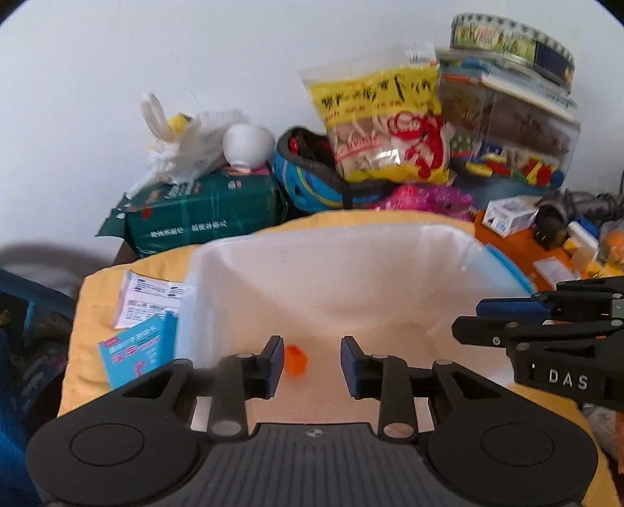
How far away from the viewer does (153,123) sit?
299 millimetres

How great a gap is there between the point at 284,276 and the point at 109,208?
0.553 m

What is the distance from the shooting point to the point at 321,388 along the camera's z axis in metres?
0.282

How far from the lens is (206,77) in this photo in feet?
1.406

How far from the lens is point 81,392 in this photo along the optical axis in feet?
0.745

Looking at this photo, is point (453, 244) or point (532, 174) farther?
point (532, 174)

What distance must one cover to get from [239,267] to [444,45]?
549mm

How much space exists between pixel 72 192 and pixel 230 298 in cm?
57.9

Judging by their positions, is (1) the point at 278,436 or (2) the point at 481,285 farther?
(2) the point at 481,285

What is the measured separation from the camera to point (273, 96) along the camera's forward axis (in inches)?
19.17

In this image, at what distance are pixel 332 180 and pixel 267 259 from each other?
0.799 ft

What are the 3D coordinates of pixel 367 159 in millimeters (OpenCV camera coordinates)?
(95, -201, 465)

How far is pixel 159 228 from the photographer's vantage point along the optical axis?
0.419 metres

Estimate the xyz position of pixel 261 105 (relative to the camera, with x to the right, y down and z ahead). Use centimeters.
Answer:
(-9.8, -33.6, 49.6)

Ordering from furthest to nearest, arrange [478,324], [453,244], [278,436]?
[453,244] > [478,324] > [278,436]

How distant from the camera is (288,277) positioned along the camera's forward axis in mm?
270

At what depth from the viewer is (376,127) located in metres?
0.445

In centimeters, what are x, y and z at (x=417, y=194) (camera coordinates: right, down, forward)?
(18.4, -14.4, 46.9)

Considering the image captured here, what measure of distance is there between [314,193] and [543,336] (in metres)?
0.407

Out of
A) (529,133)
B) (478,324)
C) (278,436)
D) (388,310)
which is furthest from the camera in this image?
(529,133)

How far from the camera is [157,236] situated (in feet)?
1.397

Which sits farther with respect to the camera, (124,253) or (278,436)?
(124,253)

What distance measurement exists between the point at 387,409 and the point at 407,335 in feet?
0.915
